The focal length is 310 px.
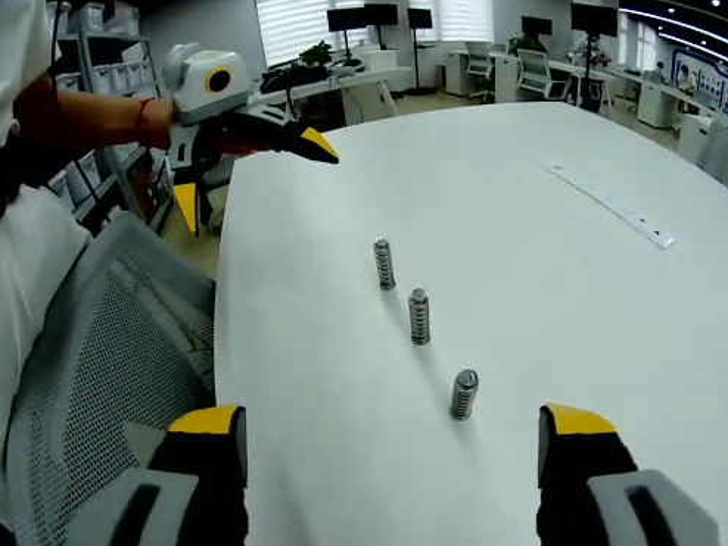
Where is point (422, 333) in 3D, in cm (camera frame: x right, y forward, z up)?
(5.0, 26.2, -5.2)

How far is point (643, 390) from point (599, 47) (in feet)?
14.629

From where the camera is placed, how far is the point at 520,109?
81.8 cm

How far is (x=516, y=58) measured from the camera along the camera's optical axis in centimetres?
271.8

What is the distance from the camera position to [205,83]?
22.0cm

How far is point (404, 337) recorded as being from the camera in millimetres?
277

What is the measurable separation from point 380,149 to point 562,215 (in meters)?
0.408

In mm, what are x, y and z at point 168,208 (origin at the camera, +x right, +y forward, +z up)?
(-1824, 2430, 580)

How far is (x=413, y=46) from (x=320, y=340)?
202.03 inches

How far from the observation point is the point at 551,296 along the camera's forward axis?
10.93 inches

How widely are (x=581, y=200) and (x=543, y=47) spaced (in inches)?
158.07

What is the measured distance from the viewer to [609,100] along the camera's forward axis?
2704 mm

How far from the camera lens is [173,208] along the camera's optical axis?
2.539 metres

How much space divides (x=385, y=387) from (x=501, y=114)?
0.884 m

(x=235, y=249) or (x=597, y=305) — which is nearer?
(x=597, y=305)

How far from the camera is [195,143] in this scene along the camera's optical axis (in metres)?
0.265

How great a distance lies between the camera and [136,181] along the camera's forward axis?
1.932 metres

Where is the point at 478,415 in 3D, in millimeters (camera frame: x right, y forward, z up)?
(86, 210, -111)

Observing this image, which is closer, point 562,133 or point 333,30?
point 562,133

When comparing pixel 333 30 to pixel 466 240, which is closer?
pixel 466 240

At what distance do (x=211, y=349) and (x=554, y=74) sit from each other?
3996mm

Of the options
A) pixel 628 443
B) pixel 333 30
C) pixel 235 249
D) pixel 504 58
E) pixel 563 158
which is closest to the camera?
pixel 628 443

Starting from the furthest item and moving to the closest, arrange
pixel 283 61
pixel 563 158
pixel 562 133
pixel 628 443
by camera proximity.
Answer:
pixel 283 61
pixel 562 133
pixel 563 158
pixel 628 443
